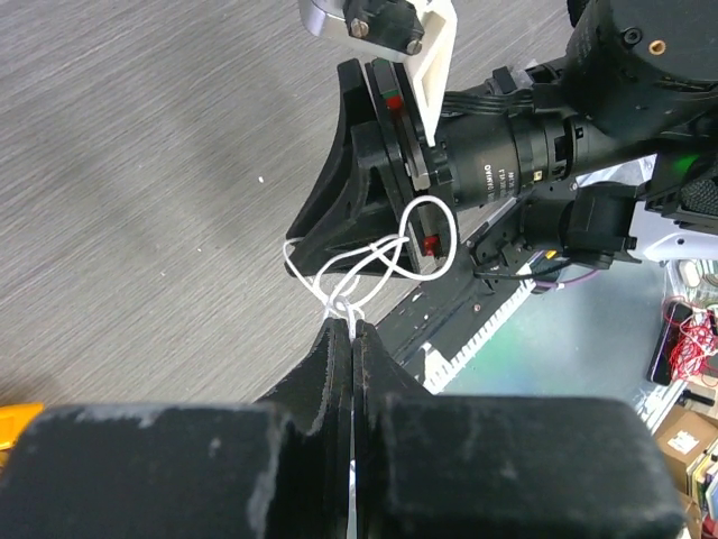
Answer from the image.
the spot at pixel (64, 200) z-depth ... 316 millimeters
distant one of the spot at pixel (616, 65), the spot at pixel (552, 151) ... the spot at pixel (552, 151)
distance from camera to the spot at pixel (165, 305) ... 361 millimeters
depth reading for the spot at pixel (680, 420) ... 2059 millimeters
